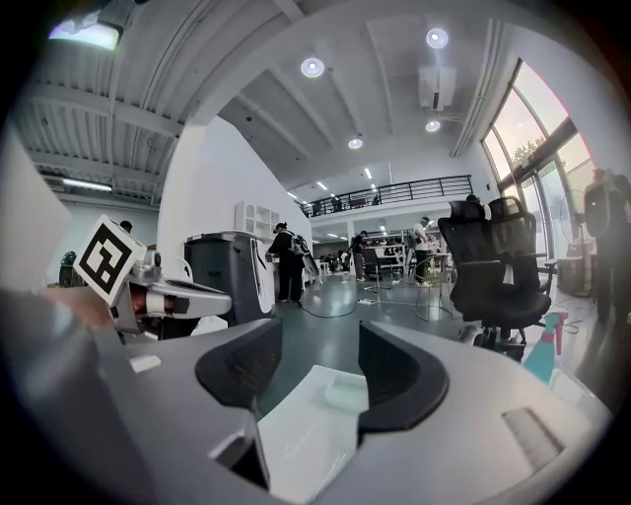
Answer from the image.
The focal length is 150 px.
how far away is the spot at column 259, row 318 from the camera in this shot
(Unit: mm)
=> Close to 1282 millimeters.
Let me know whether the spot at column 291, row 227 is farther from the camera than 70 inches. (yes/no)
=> Yes.
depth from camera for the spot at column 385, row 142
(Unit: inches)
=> Maybe 204.0 inches.
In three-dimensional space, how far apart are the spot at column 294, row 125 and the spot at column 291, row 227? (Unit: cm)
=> Straight line: 428.7 centimeters.
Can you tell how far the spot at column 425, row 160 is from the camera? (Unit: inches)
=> 182.2 inches, roughly.
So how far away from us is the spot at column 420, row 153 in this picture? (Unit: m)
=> Depth: 4.652 meters.
